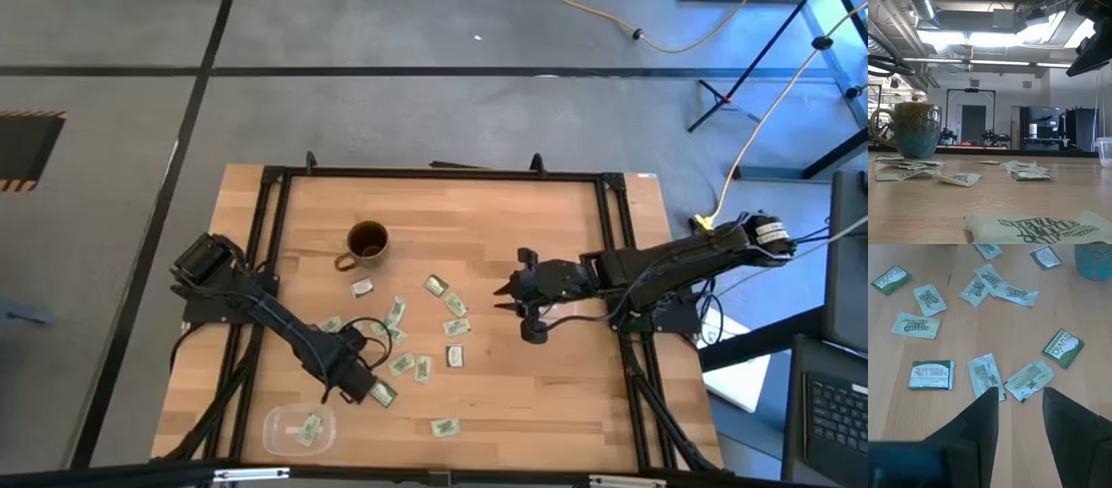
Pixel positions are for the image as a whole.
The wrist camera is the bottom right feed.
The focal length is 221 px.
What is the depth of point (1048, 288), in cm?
35.0
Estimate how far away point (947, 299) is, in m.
0.330
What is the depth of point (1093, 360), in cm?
29.3
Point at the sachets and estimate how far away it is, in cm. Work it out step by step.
Position in the image: (985, 374)
Edge pixels: (972, 385), (999, 376)
Apparent span = √((999 - 972)² + (385 - 376)²) = 28 px
Real span ≈ 3.4 cm
Depth = focal length · real span / apparent span = 221 · 3.4 / 28 = 26.8 cm
